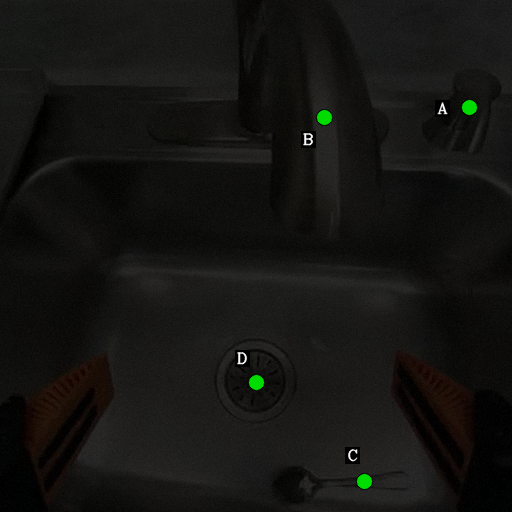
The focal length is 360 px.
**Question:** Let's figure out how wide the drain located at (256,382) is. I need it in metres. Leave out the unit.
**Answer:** 0.113

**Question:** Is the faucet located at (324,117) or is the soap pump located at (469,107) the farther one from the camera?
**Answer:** soap pump

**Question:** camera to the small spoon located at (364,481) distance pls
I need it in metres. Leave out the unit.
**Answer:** 0.448

